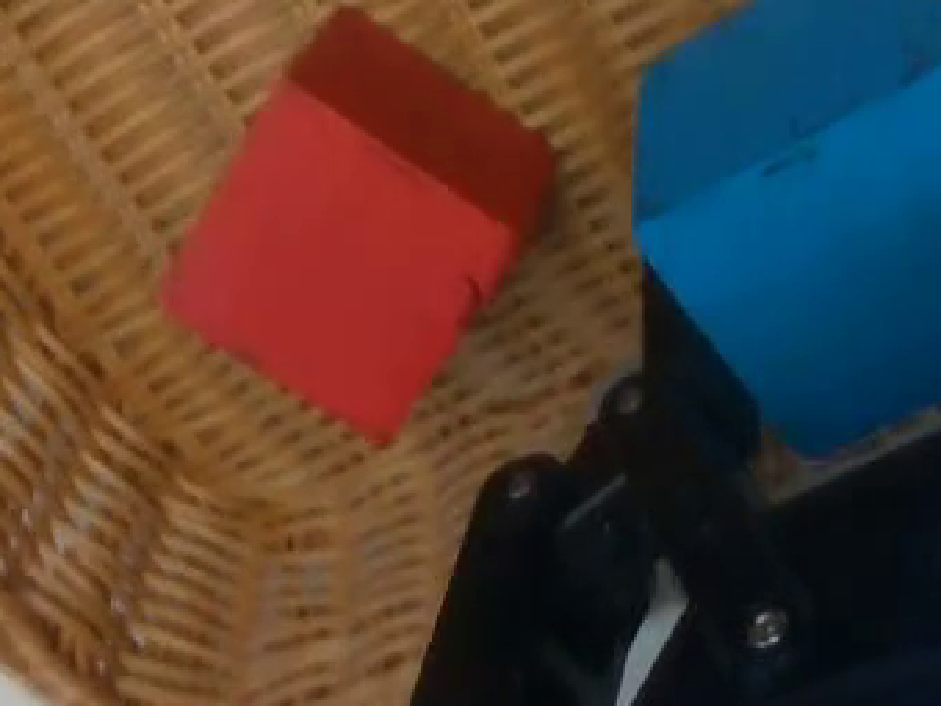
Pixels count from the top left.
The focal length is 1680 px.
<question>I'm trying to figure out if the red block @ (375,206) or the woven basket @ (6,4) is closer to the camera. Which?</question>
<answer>The red block</answer>
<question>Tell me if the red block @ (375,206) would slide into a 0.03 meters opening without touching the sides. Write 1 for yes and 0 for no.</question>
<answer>0</answer>
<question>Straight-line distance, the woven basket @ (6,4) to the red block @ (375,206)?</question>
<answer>10.2 centimeters</answer>
